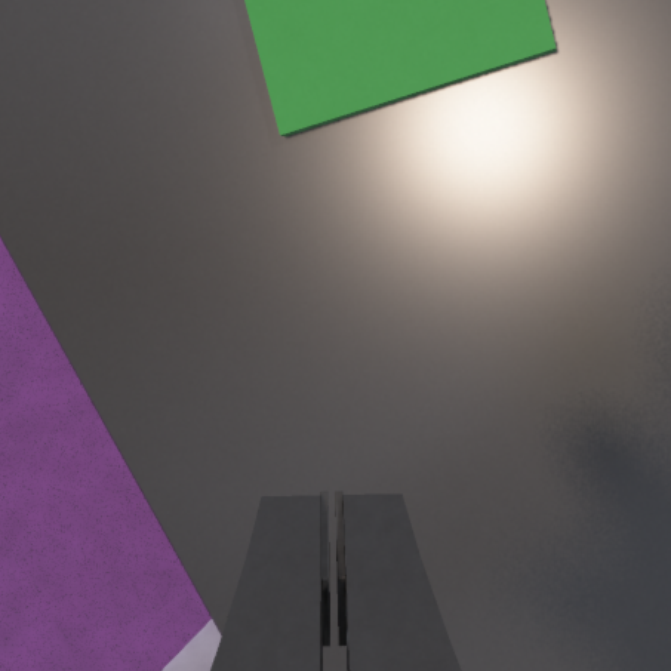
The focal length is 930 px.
Query: From this vantage point, how far off is the surface at (467, 202)? Tell me briefly.
Result: The surface at (467, 202) is at a depth of 31.4cm.
Query: Sideways distance, fingertips to the surface at (279, 379)? Tell me briefly.
Result: The TCP must translate sideways to align with the surface at (279, 379), by 1.8cm left.
Query: Is the surface at (467, 202) on the left or right of the gripper as seen in the photo? Tell me briefly.
Result: With the gripper as reference, the surface at (467, 202) sits to the right.
Query: What forward advance puts the fingertips level with the surface at (279, 379)? Tell me briefly.
Result: Along the tool axis, the surface at (279, 379) sits beyond the tool tip by 21.0cm.
